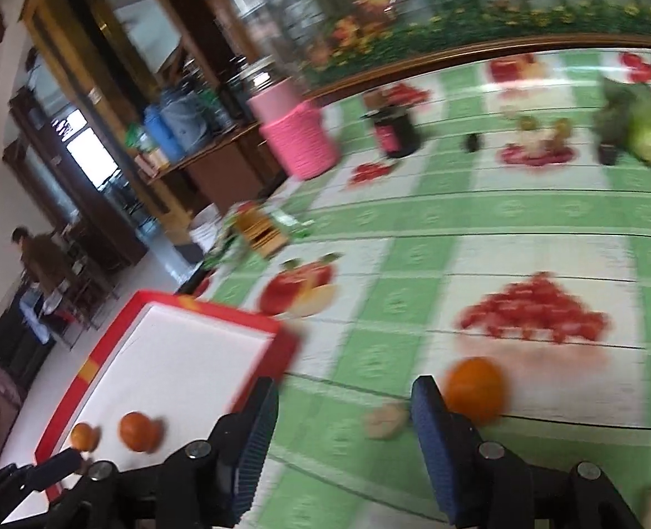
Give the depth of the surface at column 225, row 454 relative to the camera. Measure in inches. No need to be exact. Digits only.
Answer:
3
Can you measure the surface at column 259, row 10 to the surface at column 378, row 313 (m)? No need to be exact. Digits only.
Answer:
1.43
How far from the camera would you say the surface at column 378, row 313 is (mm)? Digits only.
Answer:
233
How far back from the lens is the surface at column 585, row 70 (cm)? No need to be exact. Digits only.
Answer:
30
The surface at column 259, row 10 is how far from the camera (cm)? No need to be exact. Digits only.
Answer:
111
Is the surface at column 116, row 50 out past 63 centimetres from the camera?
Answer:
yes
